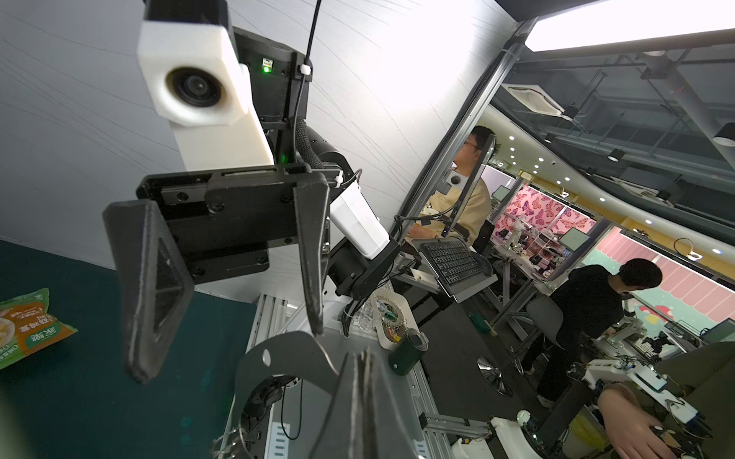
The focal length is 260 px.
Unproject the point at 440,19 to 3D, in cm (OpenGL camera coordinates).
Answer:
(16.9, 41.3, -56.1)

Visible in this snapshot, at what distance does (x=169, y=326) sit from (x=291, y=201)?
0.267ft

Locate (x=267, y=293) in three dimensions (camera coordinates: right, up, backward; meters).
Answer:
(-0.303, -0.212, -0.818)

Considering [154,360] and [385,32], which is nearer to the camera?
[154,360]

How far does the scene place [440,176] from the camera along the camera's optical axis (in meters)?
0.701

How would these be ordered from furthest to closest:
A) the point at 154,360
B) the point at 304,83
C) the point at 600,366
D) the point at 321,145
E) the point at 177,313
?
the point at 600,366, the point at 321,145, the point at 304,83, the point at 177,313, the point at 154,360

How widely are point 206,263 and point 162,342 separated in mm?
46

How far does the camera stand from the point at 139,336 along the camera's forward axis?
0.314ft

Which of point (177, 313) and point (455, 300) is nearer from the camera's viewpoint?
point (177, 313)

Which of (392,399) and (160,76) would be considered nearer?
(160,76)

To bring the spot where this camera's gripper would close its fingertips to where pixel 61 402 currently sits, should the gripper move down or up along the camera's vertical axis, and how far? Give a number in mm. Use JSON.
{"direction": "down", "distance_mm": 227}

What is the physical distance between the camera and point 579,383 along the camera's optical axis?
66.3cm

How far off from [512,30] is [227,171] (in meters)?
0.718

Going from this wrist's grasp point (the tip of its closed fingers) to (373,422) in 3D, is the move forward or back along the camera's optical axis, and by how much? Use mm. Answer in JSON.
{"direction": "back", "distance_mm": 30}

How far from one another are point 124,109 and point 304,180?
0.662 m

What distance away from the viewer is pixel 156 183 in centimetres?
13.3

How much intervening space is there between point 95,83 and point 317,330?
0.730 metres

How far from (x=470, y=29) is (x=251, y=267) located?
0.671m

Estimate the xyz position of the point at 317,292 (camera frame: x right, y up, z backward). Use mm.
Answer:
(-23, -34, -130)

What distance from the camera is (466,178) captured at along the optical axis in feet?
2.252

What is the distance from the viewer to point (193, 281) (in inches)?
6.02

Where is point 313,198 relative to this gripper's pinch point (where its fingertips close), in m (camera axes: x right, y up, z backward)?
(-0.028, 0.063, -0.050)

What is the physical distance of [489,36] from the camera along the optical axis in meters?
0.588

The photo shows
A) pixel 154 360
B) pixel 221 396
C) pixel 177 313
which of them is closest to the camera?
pixel 154 360

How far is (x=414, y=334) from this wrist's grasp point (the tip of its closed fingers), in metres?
0.804

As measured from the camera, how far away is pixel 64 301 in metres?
0.534

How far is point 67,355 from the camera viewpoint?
1.541 feet
